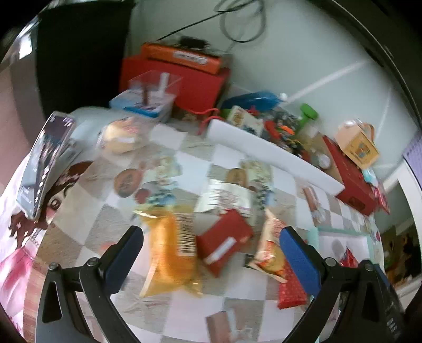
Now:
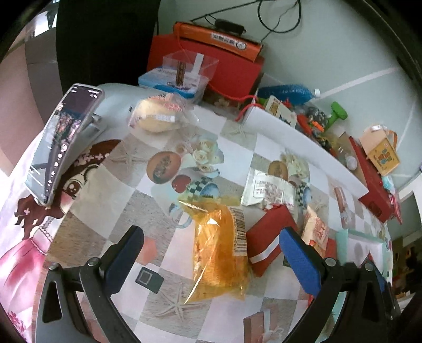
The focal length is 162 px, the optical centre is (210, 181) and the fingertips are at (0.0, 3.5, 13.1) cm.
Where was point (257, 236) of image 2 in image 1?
[206, 239]
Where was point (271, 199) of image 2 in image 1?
[225, 205]
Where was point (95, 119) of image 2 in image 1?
[71, 144]
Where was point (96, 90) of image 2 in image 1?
[69, 119]
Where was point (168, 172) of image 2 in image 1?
[131, 187]
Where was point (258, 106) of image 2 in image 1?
[218, 119]
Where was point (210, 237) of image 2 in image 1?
[157, 239]
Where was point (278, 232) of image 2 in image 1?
[228, 235]
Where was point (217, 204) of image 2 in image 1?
[169, 212]
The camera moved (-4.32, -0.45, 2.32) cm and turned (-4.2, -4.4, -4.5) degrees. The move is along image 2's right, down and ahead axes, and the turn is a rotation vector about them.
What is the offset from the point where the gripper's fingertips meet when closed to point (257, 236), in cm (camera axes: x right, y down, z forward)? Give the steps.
In image 1: (206, 239)
Lens distortion: too large to triangulate
Depth: about 15.6 cm
Right of the camera: about 4.9 cm
Down from the camera: about 5.7 cm
Offset = (right, down, depth) - fingertips = (4.9, 5.7, 15.6) - (0.0, 3.5, 13.1) = (4.9, 2.2, 2.5) cm
If I closed now, would that point be between the fingertips? no
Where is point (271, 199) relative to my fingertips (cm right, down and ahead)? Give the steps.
In image 1: (225, 205)
Lens distortion: too large to triangulate
Depth: about 19.9 cm
Right of the camera: about 7.9 cm
Down from the camera: about 2.4 cm
Offset = (right, down, depth) - fingertips = (7.9, 2.4, 19.9) - (0.0, 3.5, 13.1) = (7.9, -1.1, 6.8) cm
If I closed now, would that point be between the fingertips? no
